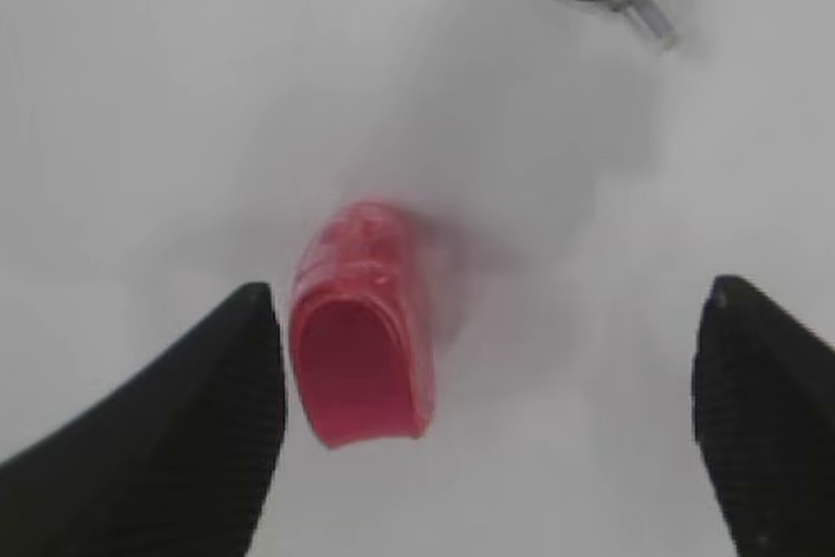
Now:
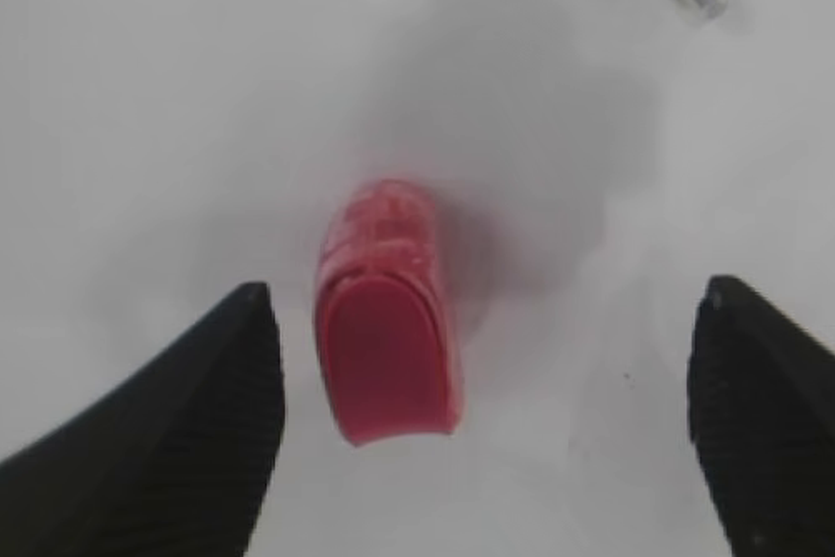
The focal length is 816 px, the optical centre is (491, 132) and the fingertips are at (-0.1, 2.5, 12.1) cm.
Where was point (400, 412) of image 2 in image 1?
[369, 418]
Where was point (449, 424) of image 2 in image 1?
[417, 429]
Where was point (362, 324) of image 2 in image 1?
[331, 339]
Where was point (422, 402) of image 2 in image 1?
[390, 410]
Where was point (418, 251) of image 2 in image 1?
[386, 271]
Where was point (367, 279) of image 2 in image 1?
[335, 298]
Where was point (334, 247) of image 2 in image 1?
[308, 268]
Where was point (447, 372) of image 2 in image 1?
[413, 382]
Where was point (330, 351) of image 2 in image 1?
[302, 363]
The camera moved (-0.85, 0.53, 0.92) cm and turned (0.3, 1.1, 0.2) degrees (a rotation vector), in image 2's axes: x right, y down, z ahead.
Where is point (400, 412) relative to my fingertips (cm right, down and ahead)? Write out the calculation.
Match in image 1: (369, 418)
Lens distortion: small
With the camera's turn undone = (369, 418) rotated by (-0.3, -1.1, -0.2) degrees = (354, 424)
Parallax in x = 354 - 400 = -46 px
Pixels from centre = 354 - 491 = -137 px
Depth = (focal length * move right - pixels from centre * move ahead) / parallax = (816 * (-0.85) - (-137) * 0.92) / (-46) = (-693.6 - (-126.04)) / (-46) = -567.56 / (-46) = 12.3 cm
Right of the camera = (x - centre x) * depth / focal length = (400 - 491) * 12.3 / 816 = -1.4 cm
Down from the camera = (y - centre y) * depth / focal length = (412 - 132) * 12.3 / 816 = 4.2 cm
From the fingertips = (right, down, depth) - fingertips = (-1.4, 4.2, 12.3) - (-0.1, 2.5, 12.1) = (-1.3, 1.7, 0.2) cm
Between the fingers? maybe
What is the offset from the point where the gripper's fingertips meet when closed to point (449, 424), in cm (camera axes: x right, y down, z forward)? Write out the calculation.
Match in image 1: (417, 429)
Lens distortion: small
With the camera's turn undone = (417, 429) rotated by (-0.3, -1.1, -0.2) degrees = (402, 435)
Parallax in x = 402 - 449 = -47 px
Pixels from centre = 402 - 491 = -89 px
Depth = (focal length * move right - pixels from centre * move ahead) / parallax = (816 * (-0.85) - (-89) * 0.92) / (-47) = (-693.6 - (-81.88)) / (-47) = -611.72 / (-47) = 13.0 cm
Right of the camera = (x - centre x) * depth / focal length = (449 - 491) * 13.0 / 816 = -0.7 cm
Down from the camera = (y - centre y) * depth / focal length = (424 - 132) * 13.0 / 816 = 4.7 cm
From the fingertips = (right, down, depth) - fingertips = (-0.7, 4.7, 13.0) - (-0.1, 2.5, 12.1) = (-0.6, 2.2, 0.9) cm
Between the fingers? no
